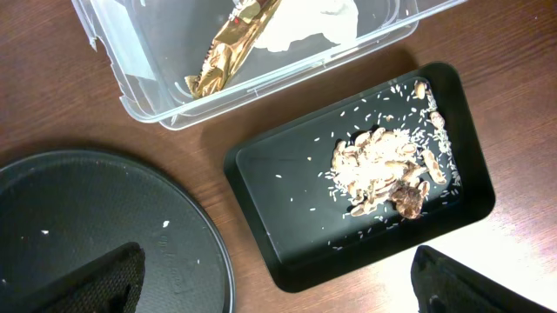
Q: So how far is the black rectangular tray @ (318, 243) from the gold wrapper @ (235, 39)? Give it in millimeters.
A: Roughly 258 millimeters.
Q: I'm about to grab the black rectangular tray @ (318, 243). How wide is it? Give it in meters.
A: About 0.188 meters across.
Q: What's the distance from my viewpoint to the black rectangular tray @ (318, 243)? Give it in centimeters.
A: Its depth is about 35.7 centimeters.
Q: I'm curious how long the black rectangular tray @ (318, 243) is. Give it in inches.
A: My estimate is 10.8 inches.
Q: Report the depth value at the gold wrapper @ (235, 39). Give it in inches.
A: It's roughly 11.2 inches from the lens.
